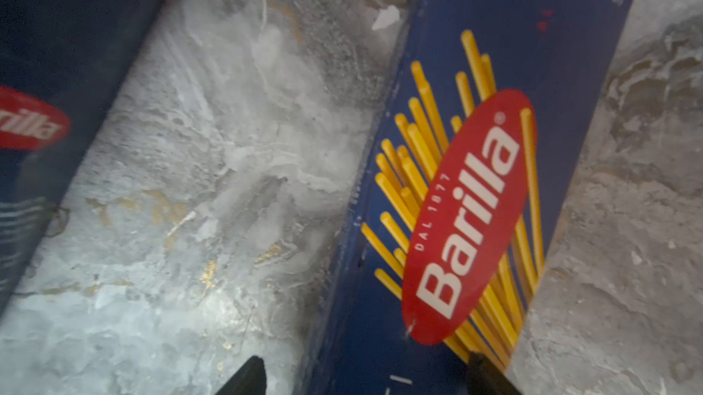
Seen from the camera, the slim blue Barilla pack located at (x=467, y=215) lies at a depth of 9 centimetres.
To aim the arm at the slim blue Barilla pack located at (x=467, y=215), jog it 3 centimetres right and 5 centimetres up.
